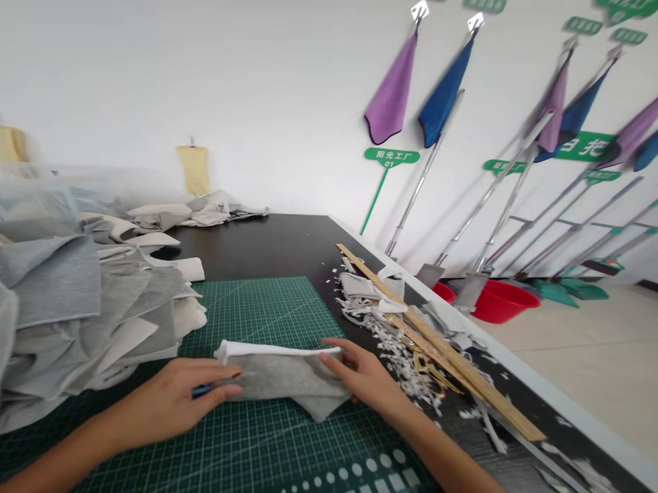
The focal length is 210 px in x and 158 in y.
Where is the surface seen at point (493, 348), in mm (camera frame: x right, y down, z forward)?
(314, 266, 493)

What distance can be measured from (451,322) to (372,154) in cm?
109.2

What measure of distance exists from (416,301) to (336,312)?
0.733ft

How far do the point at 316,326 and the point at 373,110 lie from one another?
1.192 metres

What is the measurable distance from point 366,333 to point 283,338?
0.554 ft

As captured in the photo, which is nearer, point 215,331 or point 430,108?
point 215,331

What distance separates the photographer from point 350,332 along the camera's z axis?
44.4cm

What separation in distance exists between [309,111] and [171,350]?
55.02 inches

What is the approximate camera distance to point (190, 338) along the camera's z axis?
0.336 m

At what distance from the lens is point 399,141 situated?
1167 millimetres

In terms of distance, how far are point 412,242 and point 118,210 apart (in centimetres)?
168.1

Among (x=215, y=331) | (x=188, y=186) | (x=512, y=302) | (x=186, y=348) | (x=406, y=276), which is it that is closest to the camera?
(x=186, y=348)

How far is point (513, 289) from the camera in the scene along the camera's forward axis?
180.2 centimetres

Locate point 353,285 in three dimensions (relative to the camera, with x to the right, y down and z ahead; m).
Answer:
(0.057, 0.136, 0.571)

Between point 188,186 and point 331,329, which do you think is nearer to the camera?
point 331,329

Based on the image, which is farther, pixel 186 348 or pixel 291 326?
pixel 291 326

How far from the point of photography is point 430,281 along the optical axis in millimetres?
1603

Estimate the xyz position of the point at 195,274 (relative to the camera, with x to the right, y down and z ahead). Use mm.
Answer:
(-332, 96, 470)

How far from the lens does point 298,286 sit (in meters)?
0.550

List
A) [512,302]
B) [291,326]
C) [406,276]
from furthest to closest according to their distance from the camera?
1. [512,302]
2. [406,276]
3. [291,326]

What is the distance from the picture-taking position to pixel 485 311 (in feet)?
6.059

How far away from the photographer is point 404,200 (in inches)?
54.88

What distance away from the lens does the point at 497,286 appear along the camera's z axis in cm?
179.7
